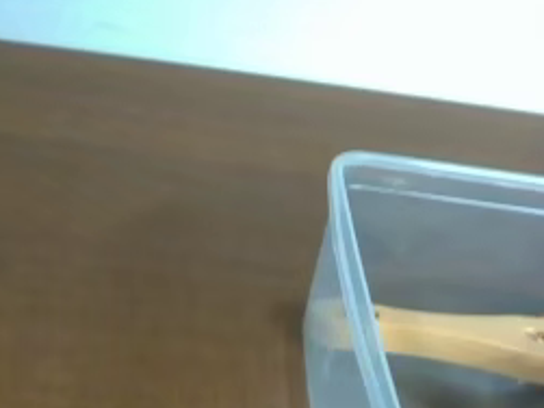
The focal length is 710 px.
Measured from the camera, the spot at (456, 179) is 33.7 centimeters away.
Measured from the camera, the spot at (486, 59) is 64.3 centimeters away.
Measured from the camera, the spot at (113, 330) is 34.4 centimeters away.
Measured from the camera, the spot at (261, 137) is 53.4 centimeters away.
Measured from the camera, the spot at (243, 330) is 36.5 centimeters away.
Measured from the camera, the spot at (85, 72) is 56.4 centimeters away.
